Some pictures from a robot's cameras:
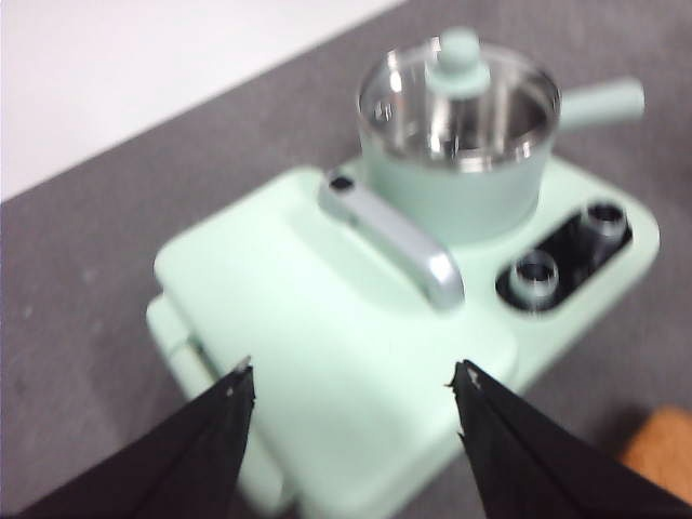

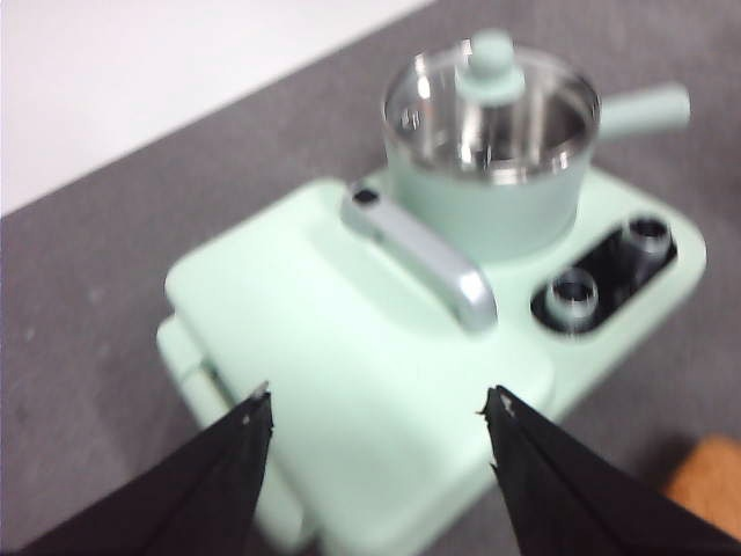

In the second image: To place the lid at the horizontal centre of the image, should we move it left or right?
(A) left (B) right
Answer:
(A)
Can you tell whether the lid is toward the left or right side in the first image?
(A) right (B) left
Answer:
(A)
